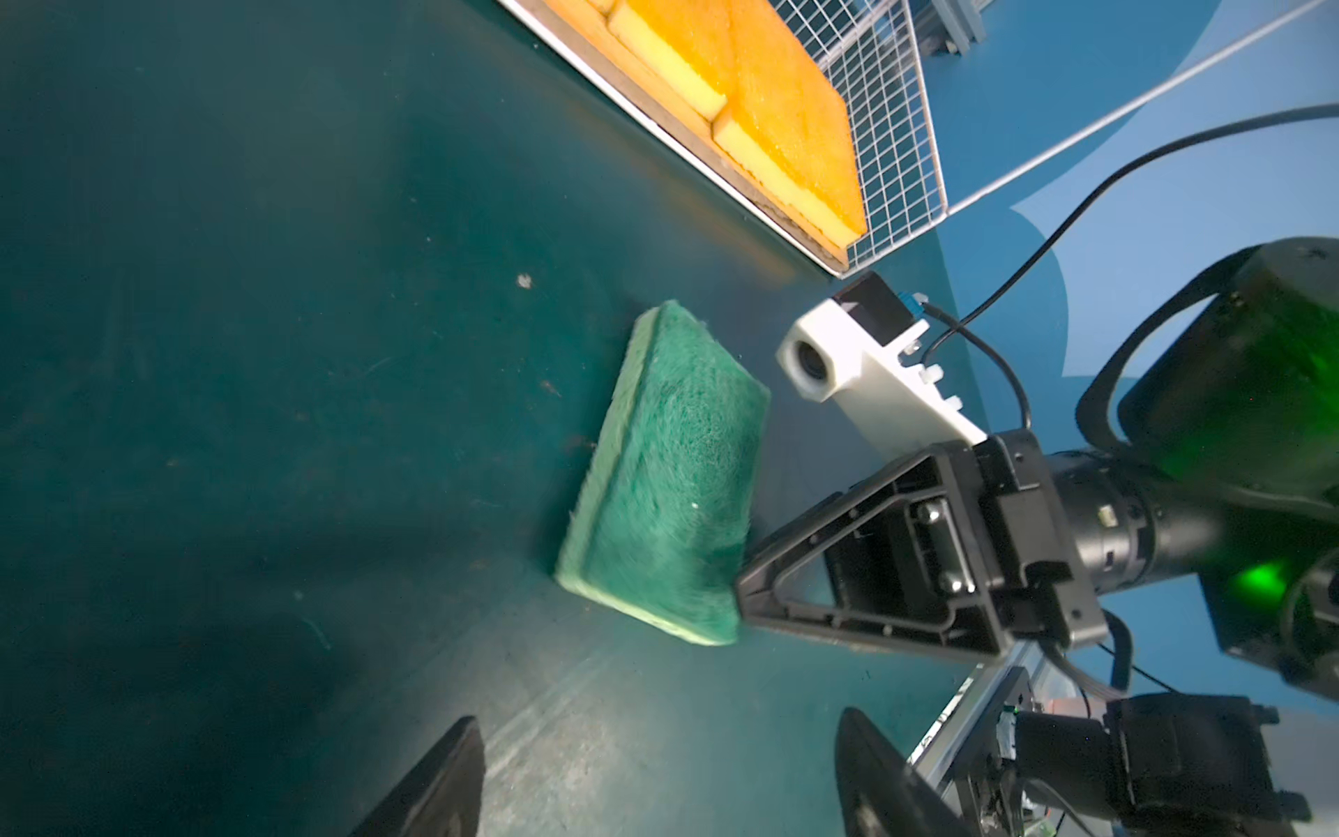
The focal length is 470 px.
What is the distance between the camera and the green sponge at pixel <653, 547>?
Approximately 16.2 centimeters.
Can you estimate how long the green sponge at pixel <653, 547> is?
10.8 centimeters.
